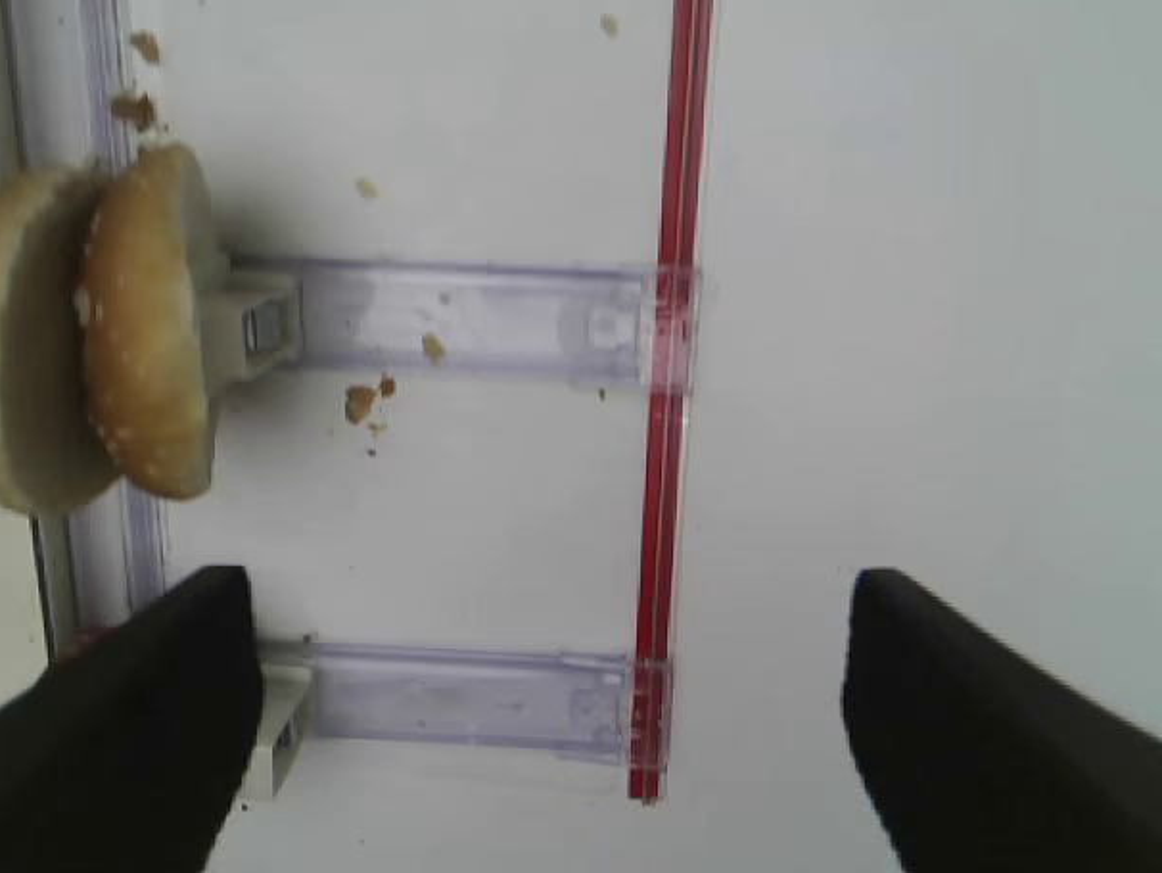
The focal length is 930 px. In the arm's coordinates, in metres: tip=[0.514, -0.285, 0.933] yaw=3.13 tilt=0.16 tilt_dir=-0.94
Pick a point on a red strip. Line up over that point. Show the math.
Red strip: pixel (695, 37)
Where the gripper would land: (602, 355)
Offset right in the picture: about 0.024 m
Offset up in the picture: about 0.089 m
Picture right, in the arm's axes = (cos(yaw), sin(yaw)) = (cos(3.13), sin(3.13)) = (-1.000, 0.012)
Picture up, in the arm's axes = (-sin(yaw), cos(yaw)) = (-0.012, -1.000)
Move = offset right * picture right + offset up * picture up = 0.024 * (-1.000, 0.012) + 0.089 * (-0.012, -1.000) = (-0.025, -0.089) m
New position = tip + move = (0.514, -0.285) + (-0.025, -0.089) = (0.489, -0.374) m
Length of the move = sqrt((-0.025)^2 + (-0.089)^2) = 0.092 m
Lined up before moving (within 0.02 m)? 0.092 >= 0.02, so no
